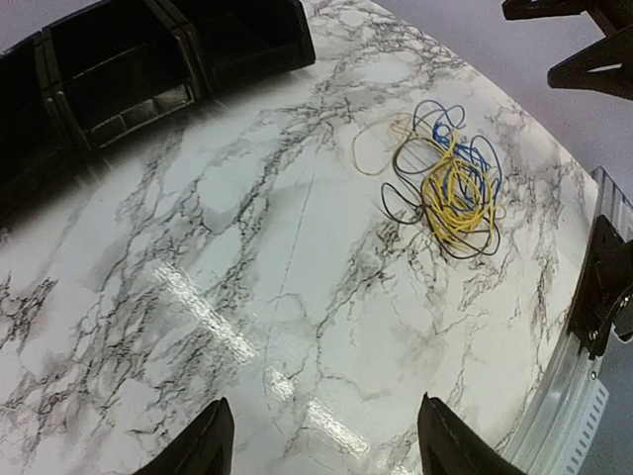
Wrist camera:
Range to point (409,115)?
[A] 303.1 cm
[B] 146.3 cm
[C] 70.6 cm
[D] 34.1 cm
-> [D] 34.1 cm
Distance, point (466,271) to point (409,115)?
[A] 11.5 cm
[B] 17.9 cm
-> [B] 17.9 cm
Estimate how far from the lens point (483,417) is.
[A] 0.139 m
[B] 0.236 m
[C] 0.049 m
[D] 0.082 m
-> [B] 0.236 m
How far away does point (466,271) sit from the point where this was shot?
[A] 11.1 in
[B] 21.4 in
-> [A] 11.1 in
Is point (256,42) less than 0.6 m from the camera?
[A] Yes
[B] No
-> [A] Yes
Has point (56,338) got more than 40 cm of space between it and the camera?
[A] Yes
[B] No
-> [B] No
